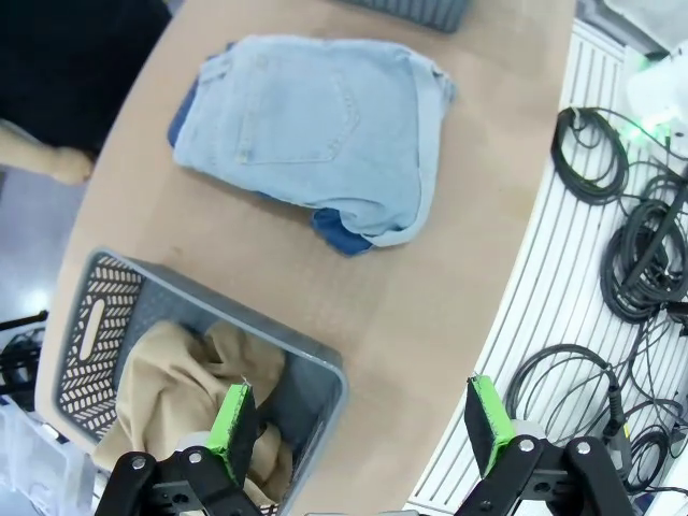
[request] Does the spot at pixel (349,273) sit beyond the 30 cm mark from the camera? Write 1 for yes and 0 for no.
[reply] 1
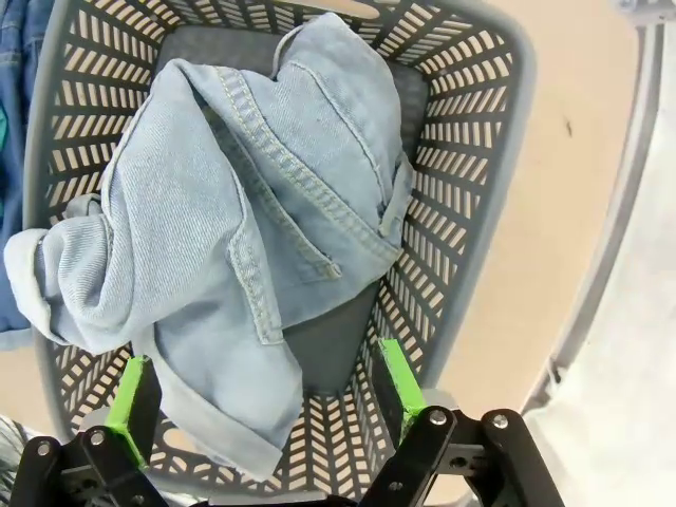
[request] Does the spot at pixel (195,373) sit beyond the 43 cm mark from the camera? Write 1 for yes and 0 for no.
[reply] 0
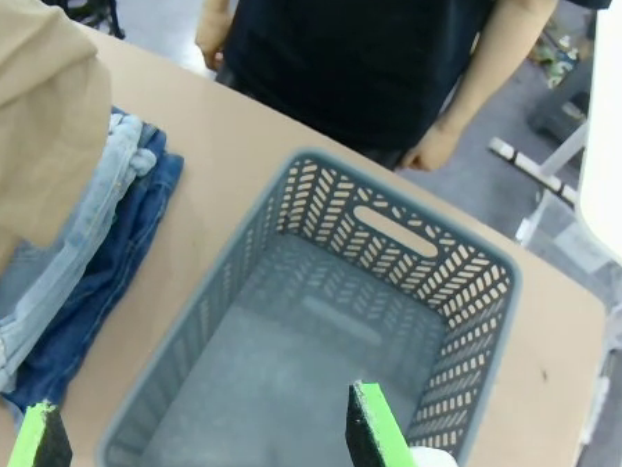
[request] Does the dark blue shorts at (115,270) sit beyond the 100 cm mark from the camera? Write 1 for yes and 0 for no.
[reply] 0
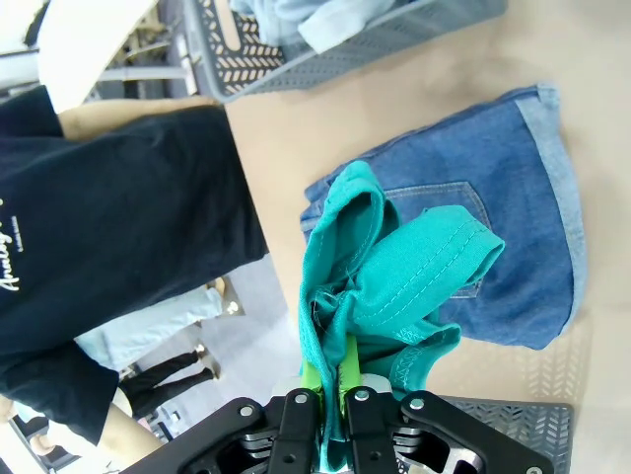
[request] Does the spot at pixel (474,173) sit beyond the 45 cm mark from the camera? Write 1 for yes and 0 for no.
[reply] 0
